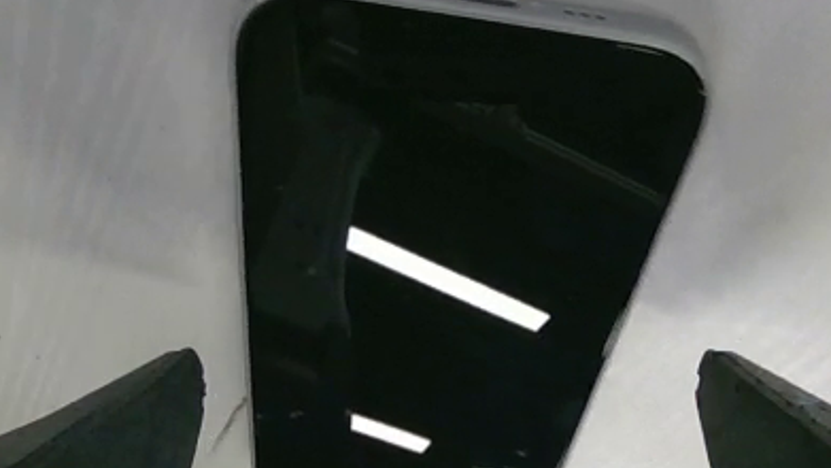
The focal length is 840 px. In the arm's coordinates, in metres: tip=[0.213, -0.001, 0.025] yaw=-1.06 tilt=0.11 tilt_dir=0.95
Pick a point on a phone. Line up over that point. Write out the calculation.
Phone: at (464, 152)
Going straight down, the gripper lands at: (452, 310)
Error right in the picture ~ 0.003 m
Error up in the picture ~ 0.037 m
Picture right, in the arm's axes = (cos(yaw), sin(yaw)) = (cos(-1.06), sin(-1.06)) = (0.489, -0.872)
Picture up, in the arm's axes = (-sin(yaw), cos(yaw)) = (0.872, 0.489)
Move = error right * picture right + error up * picture up = 0.003 * (0.489, -0.872) + 0.037 * (0.872, 0.489) = (0.034, 0.015) m
Goal = tip + move = (0.213, -0.001) + (0.034, 0.015) = (0.247, 0.014) m
Distance to move = sqrt(0.034**2 + 0.015**2) = 0.037 m
Already lined up (within 0.02 m)? 0.037 >= 0.02, so no
